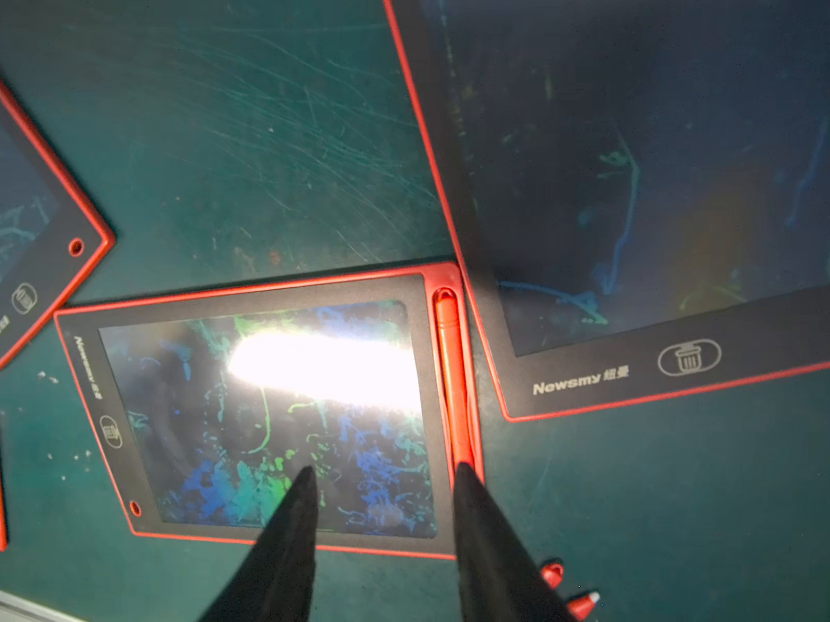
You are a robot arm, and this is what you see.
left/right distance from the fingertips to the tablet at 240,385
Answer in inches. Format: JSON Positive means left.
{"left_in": 3.1}
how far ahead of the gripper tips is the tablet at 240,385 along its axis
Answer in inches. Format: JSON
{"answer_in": 3.2}
